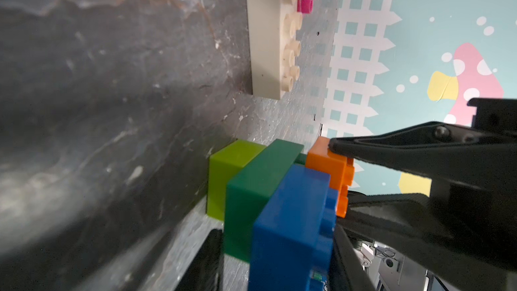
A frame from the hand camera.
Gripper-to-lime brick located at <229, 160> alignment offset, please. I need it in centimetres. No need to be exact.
2 centimeters left and 2 centimeters up, then it's aligned.
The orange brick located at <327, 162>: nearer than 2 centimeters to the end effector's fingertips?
no
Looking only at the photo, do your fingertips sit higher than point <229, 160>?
No.
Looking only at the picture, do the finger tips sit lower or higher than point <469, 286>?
The finger tips are higher in the picture.
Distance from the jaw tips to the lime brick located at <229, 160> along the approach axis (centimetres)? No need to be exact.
3 centimeters along the approach axis.
